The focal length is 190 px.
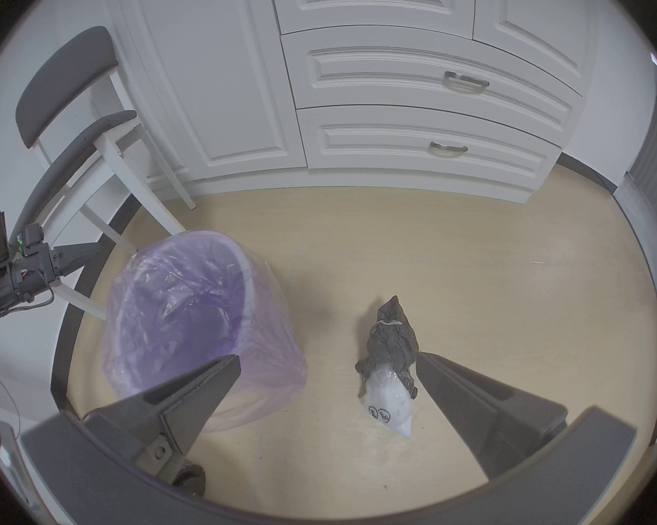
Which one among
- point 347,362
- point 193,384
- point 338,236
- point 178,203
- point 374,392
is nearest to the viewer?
point 193,384

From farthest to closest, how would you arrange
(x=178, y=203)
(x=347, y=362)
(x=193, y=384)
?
(x=178, y=203)
(x=347, y=362)
(x=193, y=384)

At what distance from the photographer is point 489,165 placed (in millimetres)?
426

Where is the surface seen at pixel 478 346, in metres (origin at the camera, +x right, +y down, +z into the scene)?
(0.318, 0.178, 0.326)

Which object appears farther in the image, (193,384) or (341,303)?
(341,303)

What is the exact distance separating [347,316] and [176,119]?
2.431ft

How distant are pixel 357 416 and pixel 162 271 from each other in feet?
1.364

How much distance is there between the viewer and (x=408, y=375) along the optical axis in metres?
0.275

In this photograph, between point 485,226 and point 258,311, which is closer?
point 258,311

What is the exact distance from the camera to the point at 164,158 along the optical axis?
0.509 meters

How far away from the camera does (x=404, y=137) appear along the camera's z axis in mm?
424

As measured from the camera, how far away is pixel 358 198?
1.899 ft

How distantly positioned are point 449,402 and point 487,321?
1.410 ft

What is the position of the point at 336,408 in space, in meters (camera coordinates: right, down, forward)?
(0.016, 0.274, 0.306)

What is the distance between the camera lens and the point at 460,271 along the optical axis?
0.418 m

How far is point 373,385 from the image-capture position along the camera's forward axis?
27.7cm

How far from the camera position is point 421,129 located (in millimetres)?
396

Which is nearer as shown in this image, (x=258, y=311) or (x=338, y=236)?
(x=258, y=311)

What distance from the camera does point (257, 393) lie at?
0.165 metres

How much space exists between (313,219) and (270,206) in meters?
0.167

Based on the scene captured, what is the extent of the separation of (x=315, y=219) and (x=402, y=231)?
0.814 feet

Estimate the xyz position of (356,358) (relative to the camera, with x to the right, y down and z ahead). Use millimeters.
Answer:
(56, 189, 353)

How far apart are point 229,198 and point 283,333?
0.644 metres
